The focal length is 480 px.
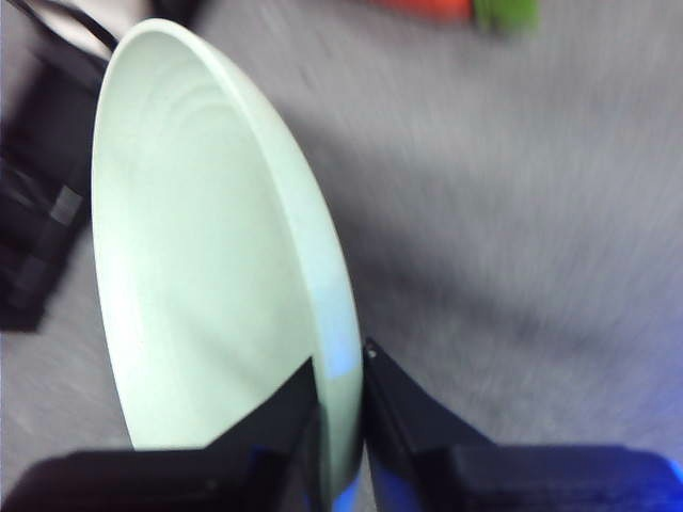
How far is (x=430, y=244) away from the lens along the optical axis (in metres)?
0.265

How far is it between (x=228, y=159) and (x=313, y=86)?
0.172m

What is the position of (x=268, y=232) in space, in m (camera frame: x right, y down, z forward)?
(-0.028, -0.008, 0.164)

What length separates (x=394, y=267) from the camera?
27.0 cm

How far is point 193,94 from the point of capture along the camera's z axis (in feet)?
0.557

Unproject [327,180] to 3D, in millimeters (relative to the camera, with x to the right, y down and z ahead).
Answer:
(-14, -47, 300)

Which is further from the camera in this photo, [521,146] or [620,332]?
[521,146]

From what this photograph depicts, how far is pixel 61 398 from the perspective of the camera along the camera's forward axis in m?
0.354

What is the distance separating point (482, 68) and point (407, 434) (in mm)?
251

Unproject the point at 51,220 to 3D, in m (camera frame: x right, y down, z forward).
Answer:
(-0.221, -0.027, 0.361)

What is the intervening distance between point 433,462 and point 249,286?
124 mm

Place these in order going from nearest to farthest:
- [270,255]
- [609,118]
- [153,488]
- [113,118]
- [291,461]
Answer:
1. [153,488]
2. [291,461]
3. [270,255]
4. [113,118]
5. [609,118]

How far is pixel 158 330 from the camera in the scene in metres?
0.234

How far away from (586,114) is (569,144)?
0.018 m

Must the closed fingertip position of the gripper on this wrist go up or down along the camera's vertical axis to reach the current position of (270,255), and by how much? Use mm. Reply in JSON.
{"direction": "up", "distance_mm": 27}

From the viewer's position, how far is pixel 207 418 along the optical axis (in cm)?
20.7

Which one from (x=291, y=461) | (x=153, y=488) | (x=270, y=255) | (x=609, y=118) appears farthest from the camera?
(x=609, y=118)

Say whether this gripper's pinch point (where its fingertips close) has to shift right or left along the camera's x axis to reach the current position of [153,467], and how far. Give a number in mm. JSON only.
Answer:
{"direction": "left", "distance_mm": 22}

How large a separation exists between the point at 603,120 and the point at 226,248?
0.201m

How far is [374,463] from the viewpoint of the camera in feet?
0.372

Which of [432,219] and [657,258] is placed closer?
[657,258]

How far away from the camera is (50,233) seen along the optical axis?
1.176 ft

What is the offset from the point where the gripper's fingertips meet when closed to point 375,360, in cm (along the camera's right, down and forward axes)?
(0.6, -0.2, -1.8)

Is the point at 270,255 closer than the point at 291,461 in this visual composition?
No

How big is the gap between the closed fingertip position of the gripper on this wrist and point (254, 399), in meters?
0.066

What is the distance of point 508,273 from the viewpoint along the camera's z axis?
24.9 centimetres

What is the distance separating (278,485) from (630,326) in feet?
0.686
